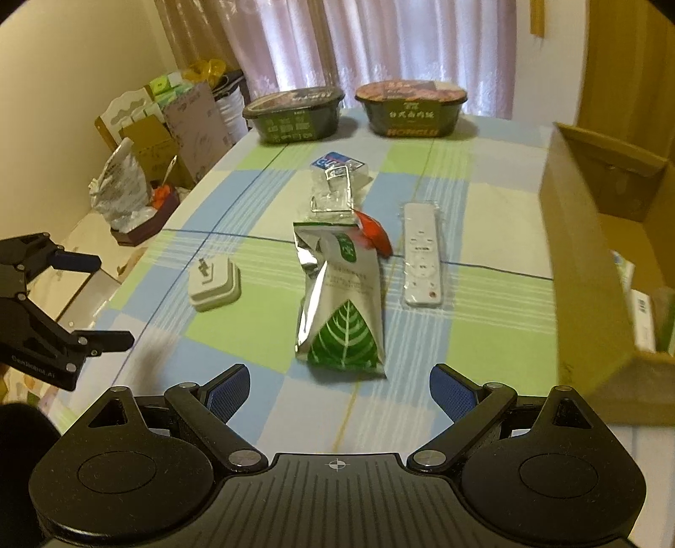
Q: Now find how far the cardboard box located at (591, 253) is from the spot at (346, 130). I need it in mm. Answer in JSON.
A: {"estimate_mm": 530}
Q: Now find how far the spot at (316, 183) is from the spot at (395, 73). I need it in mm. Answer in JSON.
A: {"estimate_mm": 1217}
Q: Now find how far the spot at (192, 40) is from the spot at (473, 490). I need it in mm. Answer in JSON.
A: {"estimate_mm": 2097}
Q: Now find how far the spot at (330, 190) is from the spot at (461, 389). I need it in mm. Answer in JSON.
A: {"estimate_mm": 364}
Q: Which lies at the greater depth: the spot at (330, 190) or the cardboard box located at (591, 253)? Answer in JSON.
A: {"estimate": "spot at (330, 190)"}
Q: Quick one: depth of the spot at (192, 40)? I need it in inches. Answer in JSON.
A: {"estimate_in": 49}
